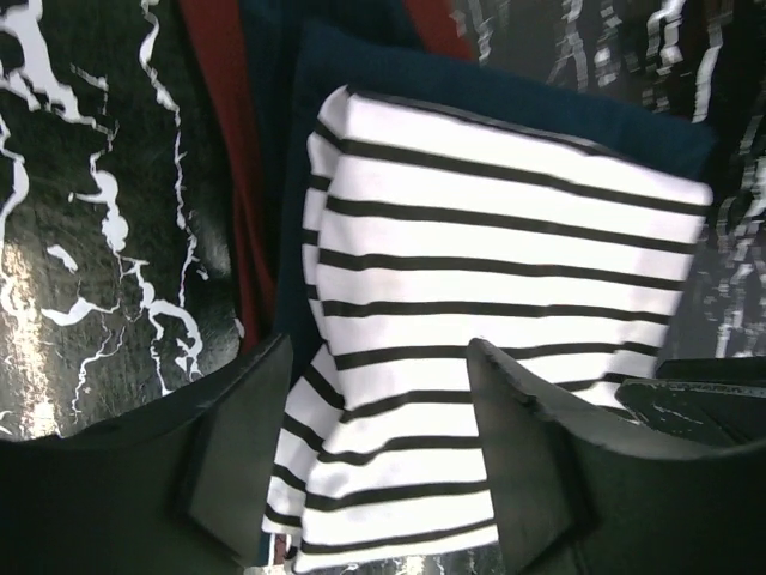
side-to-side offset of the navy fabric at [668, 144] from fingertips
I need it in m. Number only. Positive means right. 0.151
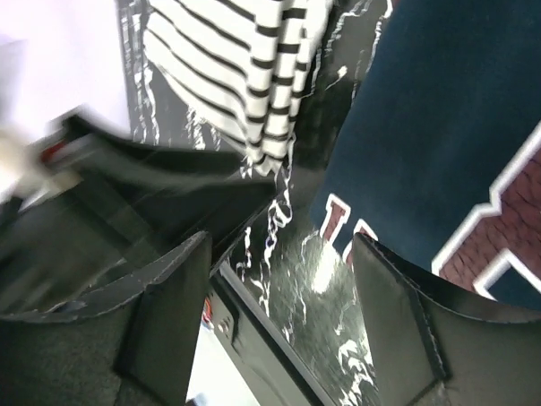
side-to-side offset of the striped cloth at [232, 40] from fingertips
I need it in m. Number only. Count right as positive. -0.032
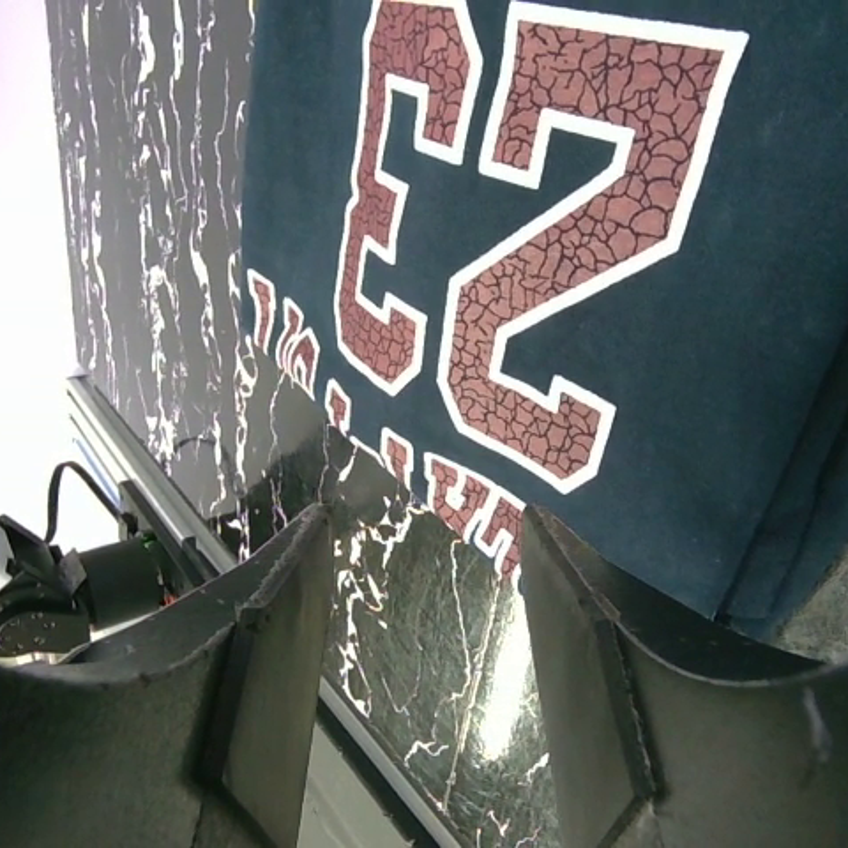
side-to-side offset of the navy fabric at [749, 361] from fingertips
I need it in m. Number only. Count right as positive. 0.066
